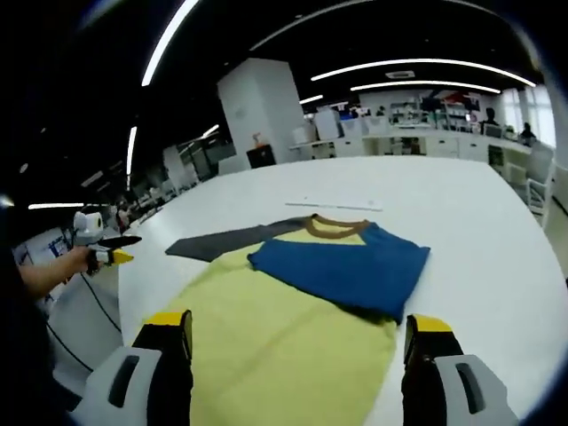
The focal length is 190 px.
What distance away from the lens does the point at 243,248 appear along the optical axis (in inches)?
15.26

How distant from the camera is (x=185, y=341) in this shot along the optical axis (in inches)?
2.94

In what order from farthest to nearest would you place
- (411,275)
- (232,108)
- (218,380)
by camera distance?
(232,108)
(411,275)
(218,380)

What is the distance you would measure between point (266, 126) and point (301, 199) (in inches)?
99.90

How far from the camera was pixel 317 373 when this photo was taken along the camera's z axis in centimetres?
14.8

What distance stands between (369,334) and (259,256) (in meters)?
0.238

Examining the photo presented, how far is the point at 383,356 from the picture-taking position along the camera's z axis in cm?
14.2

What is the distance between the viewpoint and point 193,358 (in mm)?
183

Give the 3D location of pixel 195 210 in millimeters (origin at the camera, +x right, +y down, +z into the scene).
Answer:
(-495, -91, 852)

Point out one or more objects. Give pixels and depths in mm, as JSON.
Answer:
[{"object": "brown collar", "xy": [335, 226], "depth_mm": 376}, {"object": "blue sleeve", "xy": [342, 266], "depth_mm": 270}, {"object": "shirt", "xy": [293, 338], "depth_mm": 193}]

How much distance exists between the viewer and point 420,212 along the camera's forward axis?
0.341m

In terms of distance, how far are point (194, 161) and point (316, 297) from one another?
6.319m

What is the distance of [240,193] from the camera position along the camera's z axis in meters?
0.852

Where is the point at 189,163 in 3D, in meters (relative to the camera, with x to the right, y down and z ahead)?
(-3.330, -2.073, 5.060)

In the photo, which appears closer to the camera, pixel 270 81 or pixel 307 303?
pixel 307 303

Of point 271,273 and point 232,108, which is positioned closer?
point 271,273

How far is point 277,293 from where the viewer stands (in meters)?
0.264

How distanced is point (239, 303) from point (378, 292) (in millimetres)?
198
